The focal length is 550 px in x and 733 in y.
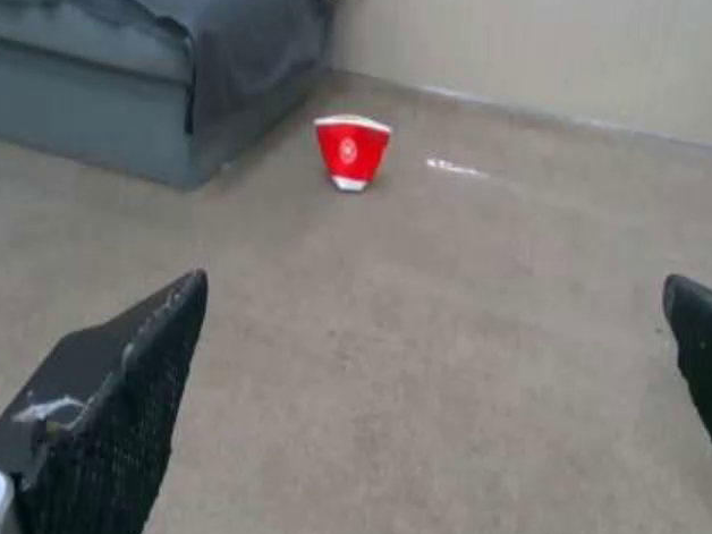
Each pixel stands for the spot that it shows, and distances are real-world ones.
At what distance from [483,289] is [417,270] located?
112mm

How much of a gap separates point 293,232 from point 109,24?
0.414m

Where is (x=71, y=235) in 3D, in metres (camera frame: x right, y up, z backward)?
(-0.464, 0.038, -0.920)

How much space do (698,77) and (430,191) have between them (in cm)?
85.7

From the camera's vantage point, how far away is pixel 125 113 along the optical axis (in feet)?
3.429

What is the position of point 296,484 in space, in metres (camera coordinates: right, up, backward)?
(-0.064, -0.177, -0.597)

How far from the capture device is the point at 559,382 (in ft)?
2.540

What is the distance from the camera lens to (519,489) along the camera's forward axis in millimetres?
623

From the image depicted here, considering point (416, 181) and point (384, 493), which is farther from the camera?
point (416, 181)

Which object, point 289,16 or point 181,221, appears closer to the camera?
point 181,221

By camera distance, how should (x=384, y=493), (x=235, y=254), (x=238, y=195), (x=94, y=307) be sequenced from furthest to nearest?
(x=238, y=195)
(x=235, y=254)
(x=94, y=307)
(x=384, y=493)

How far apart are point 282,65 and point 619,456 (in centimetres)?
90.4

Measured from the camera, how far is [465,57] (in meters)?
1.605

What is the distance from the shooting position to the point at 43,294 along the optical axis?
80.0 cm

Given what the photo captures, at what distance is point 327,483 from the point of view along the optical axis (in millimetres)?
601

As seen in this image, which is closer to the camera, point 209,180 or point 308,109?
point 209,180

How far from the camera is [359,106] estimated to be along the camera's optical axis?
1.493 m

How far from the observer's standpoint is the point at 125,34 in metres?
0.973

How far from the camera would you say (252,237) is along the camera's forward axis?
96.4cm

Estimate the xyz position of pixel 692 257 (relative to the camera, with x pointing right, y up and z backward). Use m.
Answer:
(0.664, 0.013, -1.076)

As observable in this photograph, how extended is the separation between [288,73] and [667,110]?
1.037 meters

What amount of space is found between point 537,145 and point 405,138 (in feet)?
1.133

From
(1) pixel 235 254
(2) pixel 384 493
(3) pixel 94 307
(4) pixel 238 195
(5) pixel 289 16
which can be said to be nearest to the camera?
(2) pixel 384 493
